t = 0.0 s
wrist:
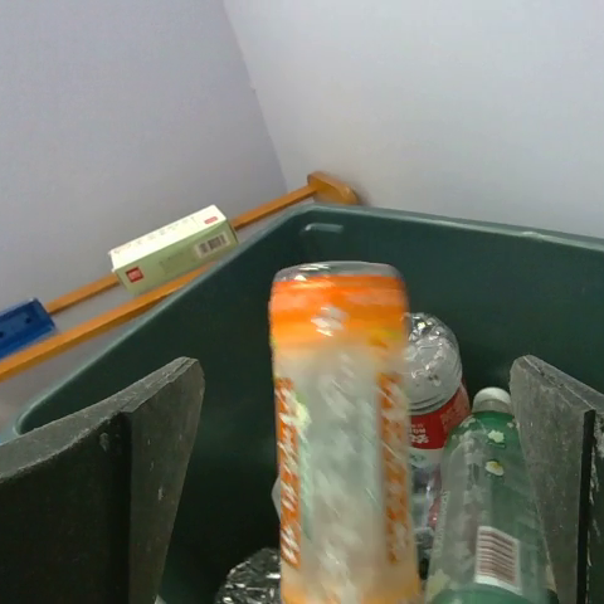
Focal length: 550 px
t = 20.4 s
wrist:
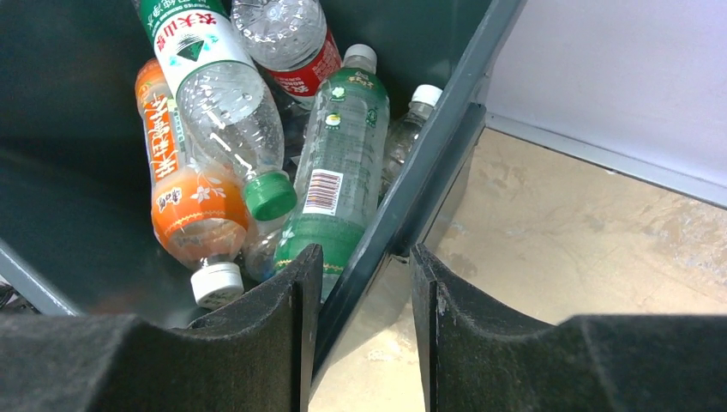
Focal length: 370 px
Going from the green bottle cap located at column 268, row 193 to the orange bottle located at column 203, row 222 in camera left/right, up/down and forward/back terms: 46 millimetres to the left, 18 millimetres down and 14 millimetres forward.
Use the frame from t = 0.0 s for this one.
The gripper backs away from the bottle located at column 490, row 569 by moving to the left.
